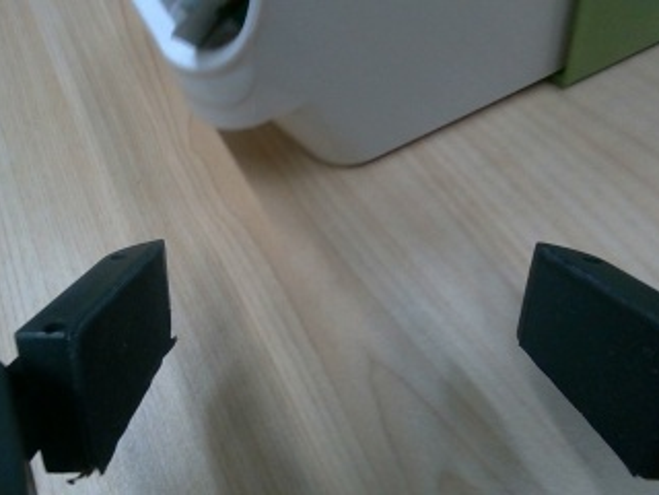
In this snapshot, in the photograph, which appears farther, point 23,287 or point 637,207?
point 637,207

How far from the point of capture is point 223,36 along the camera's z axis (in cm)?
9.6

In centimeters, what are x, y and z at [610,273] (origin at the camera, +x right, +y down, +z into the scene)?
(5.0, 0.5, 8.2)

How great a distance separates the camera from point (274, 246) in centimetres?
13.9

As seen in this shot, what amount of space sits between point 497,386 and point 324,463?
4.8 cm

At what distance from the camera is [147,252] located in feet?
0.275

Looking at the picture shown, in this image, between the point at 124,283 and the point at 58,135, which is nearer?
the point at 124,283

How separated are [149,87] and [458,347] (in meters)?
0.154

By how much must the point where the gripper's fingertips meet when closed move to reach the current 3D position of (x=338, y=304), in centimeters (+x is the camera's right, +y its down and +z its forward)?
(0.1, 1.0, 1.6)

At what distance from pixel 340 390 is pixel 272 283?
0.120 feet

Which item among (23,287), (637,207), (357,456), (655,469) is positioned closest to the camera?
(655,469)

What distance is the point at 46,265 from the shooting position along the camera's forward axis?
0.134 m

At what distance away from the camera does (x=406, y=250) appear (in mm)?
139

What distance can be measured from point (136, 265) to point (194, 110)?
5.0cm

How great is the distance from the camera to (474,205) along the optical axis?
0.149 meters

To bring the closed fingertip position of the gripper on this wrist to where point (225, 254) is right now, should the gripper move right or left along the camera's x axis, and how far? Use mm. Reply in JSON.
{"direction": "left", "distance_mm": 34}

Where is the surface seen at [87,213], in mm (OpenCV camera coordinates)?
(-81, -11, 144)

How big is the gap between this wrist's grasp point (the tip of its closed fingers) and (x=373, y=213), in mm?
40

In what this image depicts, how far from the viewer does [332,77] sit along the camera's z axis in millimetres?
116

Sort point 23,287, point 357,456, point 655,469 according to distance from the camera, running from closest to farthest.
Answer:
point 655,469, point 357,456, point 23,287

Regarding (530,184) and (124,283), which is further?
(530,184)

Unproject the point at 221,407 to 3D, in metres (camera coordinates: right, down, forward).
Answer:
(-0.028, 0.041, 0.112)

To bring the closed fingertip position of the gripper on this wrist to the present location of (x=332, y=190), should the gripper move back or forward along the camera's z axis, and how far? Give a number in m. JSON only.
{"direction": "forward", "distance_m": 0.039}

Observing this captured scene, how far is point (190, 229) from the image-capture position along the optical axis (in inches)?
5.57

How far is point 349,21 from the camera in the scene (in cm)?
10.5

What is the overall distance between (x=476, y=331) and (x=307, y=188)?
0.227 feet
